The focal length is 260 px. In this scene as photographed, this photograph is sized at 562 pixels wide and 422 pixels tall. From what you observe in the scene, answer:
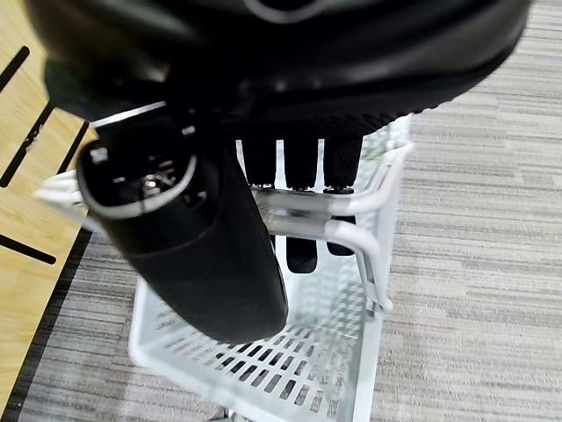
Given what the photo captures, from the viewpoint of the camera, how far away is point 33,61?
0.496m

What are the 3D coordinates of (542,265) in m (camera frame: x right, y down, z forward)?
(0.618, 0.107, 0.614)

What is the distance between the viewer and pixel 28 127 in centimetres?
49.4

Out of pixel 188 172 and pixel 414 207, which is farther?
pixel 414 207

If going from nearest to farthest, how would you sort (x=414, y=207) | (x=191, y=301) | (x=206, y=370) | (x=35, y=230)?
(x=191, y=301) → (x=206, y=370) → (x=35, y=230) → (x=414, y=207)

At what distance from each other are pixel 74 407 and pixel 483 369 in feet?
2.830

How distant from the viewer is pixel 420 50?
4.7 centimetres

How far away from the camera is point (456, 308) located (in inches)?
23.27

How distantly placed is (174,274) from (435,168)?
2.840 feet

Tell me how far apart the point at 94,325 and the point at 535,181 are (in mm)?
1206

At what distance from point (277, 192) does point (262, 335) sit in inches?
2.19

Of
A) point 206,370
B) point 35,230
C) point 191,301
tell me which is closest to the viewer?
point 191,301

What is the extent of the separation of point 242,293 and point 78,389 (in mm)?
744

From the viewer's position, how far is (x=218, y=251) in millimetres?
65

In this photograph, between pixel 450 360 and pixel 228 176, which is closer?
pixel 228 176

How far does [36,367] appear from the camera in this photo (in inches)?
23.51

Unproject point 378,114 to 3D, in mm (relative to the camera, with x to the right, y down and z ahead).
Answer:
(24, -25, 63)

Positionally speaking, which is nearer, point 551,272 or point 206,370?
point 206,370

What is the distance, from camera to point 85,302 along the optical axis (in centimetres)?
66.2

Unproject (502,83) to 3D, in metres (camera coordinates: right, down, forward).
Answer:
(0.774, -0.473, 0.906)

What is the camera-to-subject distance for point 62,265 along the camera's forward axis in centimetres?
58.0

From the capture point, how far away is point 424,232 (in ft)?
2.230

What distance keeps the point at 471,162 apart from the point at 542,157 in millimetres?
202
